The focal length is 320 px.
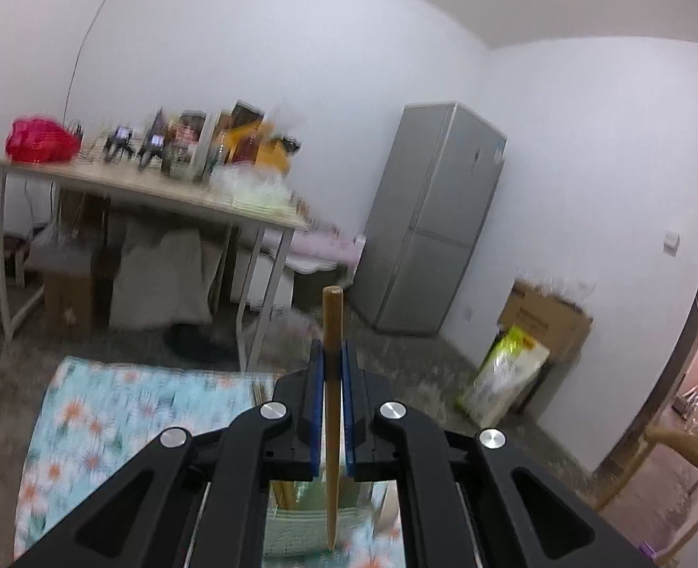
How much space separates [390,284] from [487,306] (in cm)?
75.4

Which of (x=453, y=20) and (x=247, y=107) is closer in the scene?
(x=247, y=107)

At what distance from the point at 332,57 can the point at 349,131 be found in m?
0.60

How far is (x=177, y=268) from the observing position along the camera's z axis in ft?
4.45

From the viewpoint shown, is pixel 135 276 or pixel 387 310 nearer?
pixel 135 276

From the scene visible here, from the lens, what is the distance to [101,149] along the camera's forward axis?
3.364 feet

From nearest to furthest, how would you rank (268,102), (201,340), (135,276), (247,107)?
(135,276) < (201,340) < (247,107) < (268,102)

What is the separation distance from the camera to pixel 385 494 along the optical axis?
24.5cm

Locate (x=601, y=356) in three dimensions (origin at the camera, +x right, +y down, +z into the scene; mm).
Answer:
(1440, 426, 1374)

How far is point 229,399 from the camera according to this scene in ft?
1.55

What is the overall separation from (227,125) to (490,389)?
2.05 m

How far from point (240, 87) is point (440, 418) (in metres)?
2.34

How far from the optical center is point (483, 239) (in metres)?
2.30

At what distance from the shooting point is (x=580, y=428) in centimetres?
137.7

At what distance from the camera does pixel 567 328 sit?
4.467 feet

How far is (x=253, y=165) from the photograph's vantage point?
101.7cm

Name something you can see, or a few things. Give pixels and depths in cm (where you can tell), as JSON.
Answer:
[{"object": "flowered bench", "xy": [86, 419], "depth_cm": 30.9}, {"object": "brown wooden stick", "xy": [332, 408]}]

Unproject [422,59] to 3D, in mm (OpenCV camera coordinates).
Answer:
(640, -1846, 2141)
